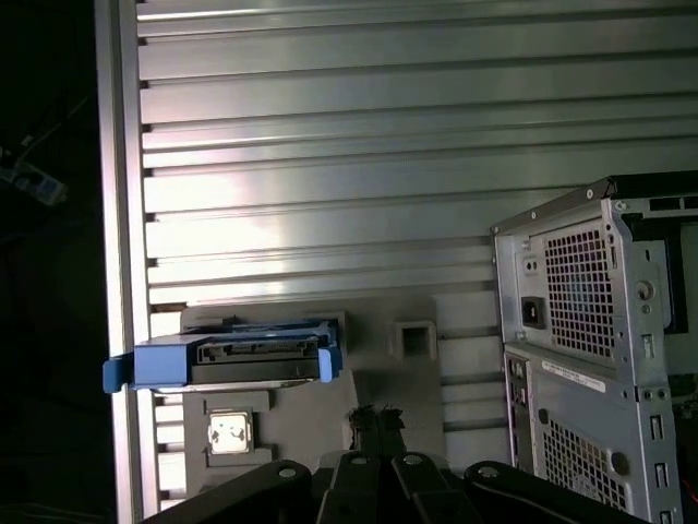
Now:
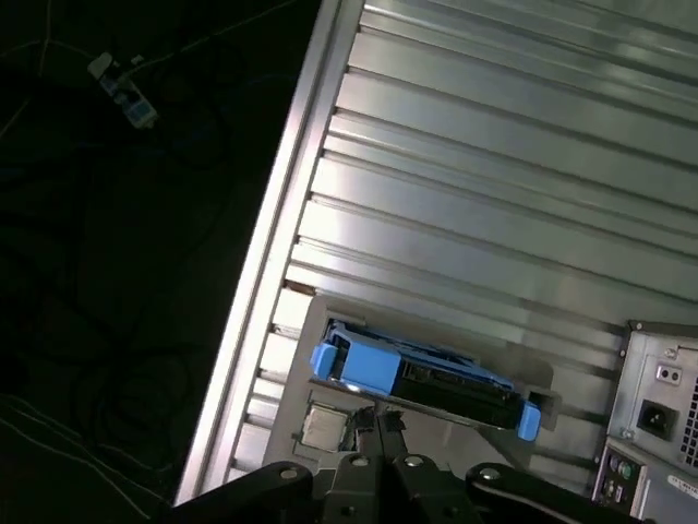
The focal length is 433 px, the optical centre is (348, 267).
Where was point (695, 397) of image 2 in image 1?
[549, 279]
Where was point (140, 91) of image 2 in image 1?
[40, 170]
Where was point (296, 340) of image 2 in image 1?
hidden
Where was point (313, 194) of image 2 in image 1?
[154, 215]
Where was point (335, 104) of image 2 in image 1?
[141, 122]
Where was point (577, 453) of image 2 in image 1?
[485, 370]
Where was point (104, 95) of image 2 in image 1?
[5, 185]
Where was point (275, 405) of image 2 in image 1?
[180, 427]
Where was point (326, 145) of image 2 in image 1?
[148, 164]
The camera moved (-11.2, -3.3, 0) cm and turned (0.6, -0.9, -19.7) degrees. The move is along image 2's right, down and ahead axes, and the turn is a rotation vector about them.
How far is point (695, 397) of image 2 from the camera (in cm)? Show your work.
In image 1: (549, 279)
Lens distortion: small
Without the rotation = (549, 279) rotated by (-0.6, 0.9, 19.7) degrees = (541, 352)
Shift in x = 541 − 695 = -154 px
Pixels from centre = 541 − 348 = 193 px
Depth = (focal length × move right − pixels from centre × move ahead) / shift = (433 × (-11.2) − 193 × 0) / (-154) = (-4849.6 − 0) / (-154) = -4849.6 / (-154) = 31.5 cm
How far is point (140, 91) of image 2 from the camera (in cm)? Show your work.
In image 1: (40, 170)
Lens distortion: small
Without the rotation = (40, 170) rotated by (-0.6, 0.9, 19.7) degrees = (100, 80)
Shift in x = 100 − 140 = -40 px
Pixels from centre = 100 − 348 = -248 px
Depth = (focal length × move right − pixels from centre × move ahead) / shift = (433 × (-11.2) − (-248) × 0) / (-40) = (-4849.6 − 0) / (-40) = -4849.6 / (-40) = 121.2 cm
